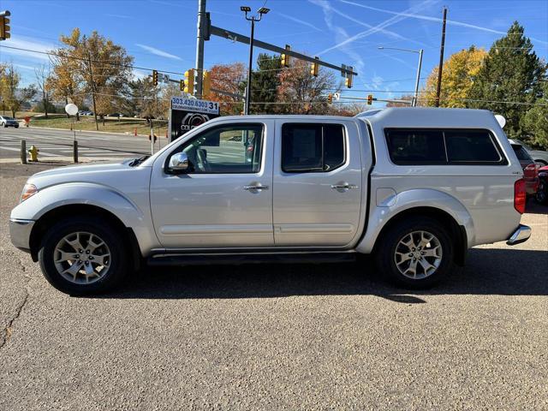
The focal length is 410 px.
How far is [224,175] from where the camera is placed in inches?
165

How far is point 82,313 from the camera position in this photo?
3.77 meters

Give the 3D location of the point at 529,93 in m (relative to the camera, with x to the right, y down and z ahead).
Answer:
(20.54, -8.98, 33.19)

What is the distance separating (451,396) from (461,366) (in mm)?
416

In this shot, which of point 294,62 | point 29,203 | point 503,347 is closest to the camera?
point 503,347

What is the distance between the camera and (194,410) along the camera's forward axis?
8.16 ft

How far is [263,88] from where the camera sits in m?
56.8

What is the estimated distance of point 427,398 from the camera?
264cm

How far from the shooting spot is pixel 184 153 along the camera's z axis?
4051 mm

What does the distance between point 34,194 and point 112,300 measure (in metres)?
1.31

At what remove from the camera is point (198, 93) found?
15.1 m

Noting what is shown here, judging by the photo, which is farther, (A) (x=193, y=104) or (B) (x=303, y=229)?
(A) (x=193, y=104)

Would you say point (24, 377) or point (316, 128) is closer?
point (24, 377)

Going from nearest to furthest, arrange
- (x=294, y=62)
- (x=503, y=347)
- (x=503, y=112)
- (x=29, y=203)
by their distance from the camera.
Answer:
1. (x=503, y=347)
2. (x=29, y=203)
3. (x=503, y=112)
4. (x=294, y=62)

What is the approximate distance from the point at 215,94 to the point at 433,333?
193 ft

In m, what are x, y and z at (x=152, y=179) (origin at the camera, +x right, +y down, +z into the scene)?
(-1.20, -0.26, 4.09)

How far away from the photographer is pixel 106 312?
3.81 metres

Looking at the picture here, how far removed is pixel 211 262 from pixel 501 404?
272 centimetres

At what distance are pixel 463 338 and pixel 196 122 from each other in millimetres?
9388

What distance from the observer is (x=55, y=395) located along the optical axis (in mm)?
2607

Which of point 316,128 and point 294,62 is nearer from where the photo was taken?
point 316,128

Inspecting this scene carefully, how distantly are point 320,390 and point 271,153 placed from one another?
2364 millimetres

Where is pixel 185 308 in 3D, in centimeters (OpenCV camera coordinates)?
(-84, 98, 392)
